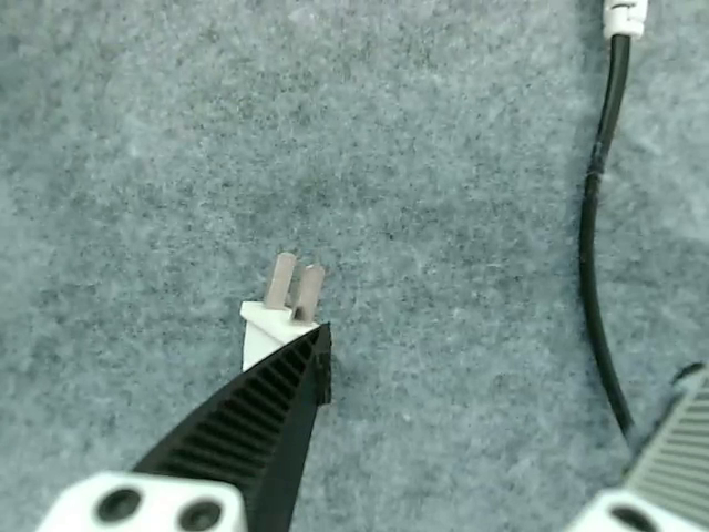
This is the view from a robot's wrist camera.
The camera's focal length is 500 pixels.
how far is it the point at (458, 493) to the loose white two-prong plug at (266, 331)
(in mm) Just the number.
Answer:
66
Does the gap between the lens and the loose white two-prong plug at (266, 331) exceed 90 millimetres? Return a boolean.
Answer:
True
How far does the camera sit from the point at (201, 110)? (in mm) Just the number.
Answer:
139
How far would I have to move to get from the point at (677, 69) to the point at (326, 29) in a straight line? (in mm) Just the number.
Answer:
93
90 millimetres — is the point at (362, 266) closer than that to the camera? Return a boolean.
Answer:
False
